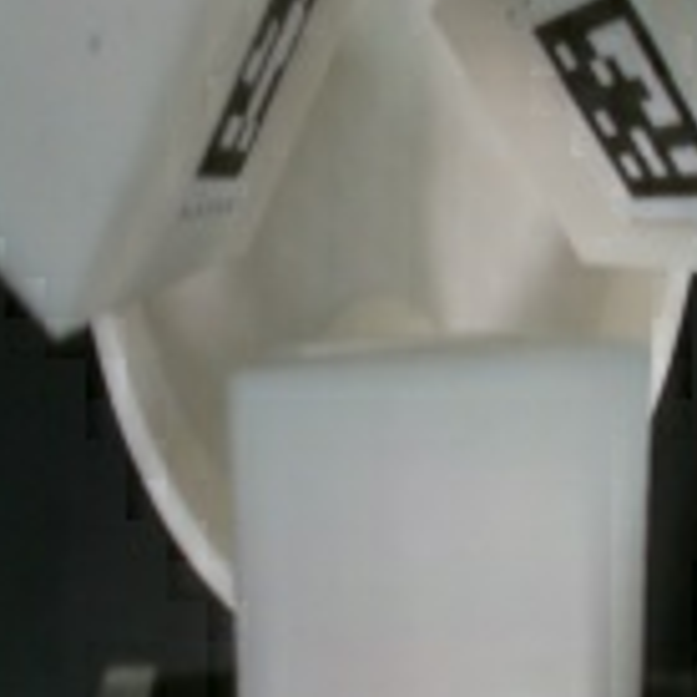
0.09m: is pixel (649, 548) farther than that from the camera? Format: JSON
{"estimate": true}

Estimate how far from the lens the seat seen at (411, 234) is. (in m) Format: JSON
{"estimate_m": 0.153}

Give the 3D distance separating the seat seen at (411, 234) and pixel (563, 391). (in m) Format: JSON
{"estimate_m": 0.085}

